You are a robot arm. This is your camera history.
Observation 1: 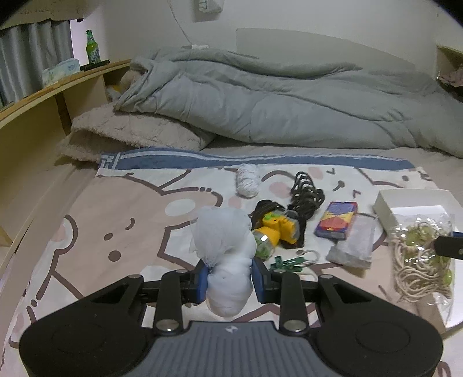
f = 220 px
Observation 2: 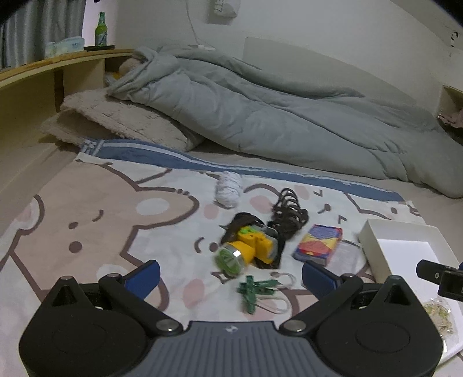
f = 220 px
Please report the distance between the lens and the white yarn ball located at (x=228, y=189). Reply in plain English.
The camera is 423 millimeters from the white yarn ball located at (x=228, y=189).
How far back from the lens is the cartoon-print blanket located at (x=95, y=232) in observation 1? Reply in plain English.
About 369 millimeters from the camera.
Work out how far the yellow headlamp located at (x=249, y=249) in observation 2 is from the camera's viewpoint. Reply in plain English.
I'd estimate 312 millimeters.
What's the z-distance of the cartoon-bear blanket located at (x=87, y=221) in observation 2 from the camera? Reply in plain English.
About 331 millimeters.
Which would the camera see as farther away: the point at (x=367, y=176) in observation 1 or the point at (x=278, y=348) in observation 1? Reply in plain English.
The point at (x=367, y=176) in observation 1, I'd say.
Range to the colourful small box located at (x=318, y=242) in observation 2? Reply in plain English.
348 millimeters, roughly.
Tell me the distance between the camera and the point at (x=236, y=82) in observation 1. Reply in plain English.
659 millimeters or so.
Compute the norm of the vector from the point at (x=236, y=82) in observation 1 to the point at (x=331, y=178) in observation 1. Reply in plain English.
~469 millimeters
